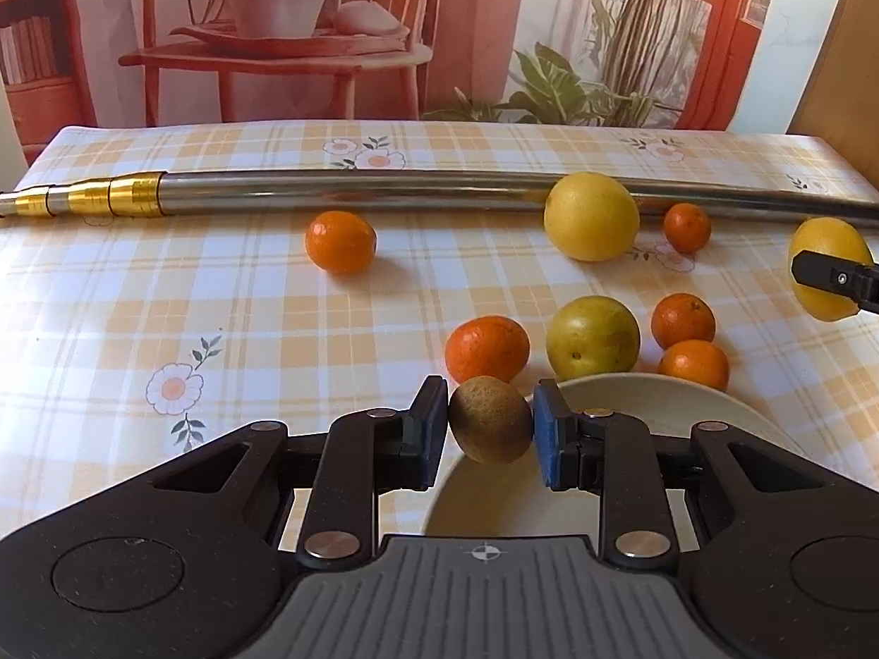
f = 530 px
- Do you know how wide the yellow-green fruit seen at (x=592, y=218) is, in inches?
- About 2 in.
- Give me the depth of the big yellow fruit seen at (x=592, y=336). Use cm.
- About 24 cm.
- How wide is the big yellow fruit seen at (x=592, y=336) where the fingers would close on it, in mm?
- About 46 mm.
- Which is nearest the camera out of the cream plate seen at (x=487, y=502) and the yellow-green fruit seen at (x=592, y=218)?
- The cream plate.
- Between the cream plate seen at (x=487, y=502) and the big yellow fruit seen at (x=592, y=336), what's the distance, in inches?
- About 4 in.
